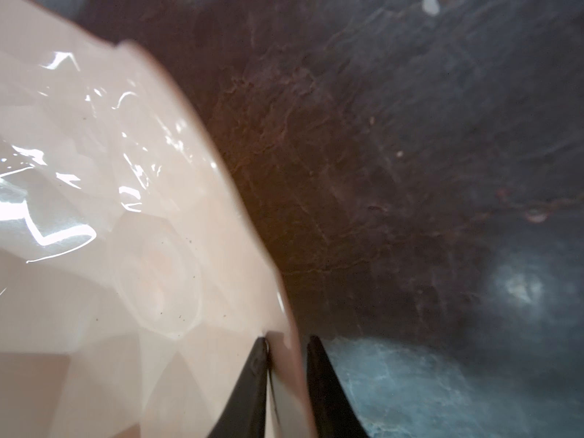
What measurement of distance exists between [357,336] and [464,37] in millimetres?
104

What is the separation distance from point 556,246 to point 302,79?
0.305ft

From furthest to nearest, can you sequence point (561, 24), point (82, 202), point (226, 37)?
point (82, 202) > point (226, 37) > point (561, 24)

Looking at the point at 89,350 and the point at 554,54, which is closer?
the point at 554,54

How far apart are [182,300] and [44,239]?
8.6 centimetres

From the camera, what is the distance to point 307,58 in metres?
0.089

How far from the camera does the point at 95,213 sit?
0.123 m

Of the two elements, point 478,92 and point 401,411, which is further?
point 401,411

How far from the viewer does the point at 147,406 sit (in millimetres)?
135

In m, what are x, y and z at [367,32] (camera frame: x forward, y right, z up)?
(0.079, 0.024, 0.057)

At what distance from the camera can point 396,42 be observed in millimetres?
77

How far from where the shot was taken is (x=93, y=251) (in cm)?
12.9

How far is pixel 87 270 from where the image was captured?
13.1cm

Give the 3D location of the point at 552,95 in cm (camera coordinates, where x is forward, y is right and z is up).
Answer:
(6.5, 6.7, 3.0)

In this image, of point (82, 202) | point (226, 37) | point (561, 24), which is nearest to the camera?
point (561, 24)

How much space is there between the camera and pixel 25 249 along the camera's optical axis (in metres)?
0.129

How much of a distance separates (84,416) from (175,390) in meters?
0.058

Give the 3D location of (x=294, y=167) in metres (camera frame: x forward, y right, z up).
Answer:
(0.102, 0.001, 0.020)

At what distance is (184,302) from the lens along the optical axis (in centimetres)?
11.9

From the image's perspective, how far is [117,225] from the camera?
0.122 metres

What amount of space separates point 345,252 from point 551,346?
6.6cm

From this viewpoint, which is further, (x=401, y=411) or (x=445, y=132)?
(x=401, y=411)

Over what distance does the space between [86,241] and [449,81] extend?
0.569 ft
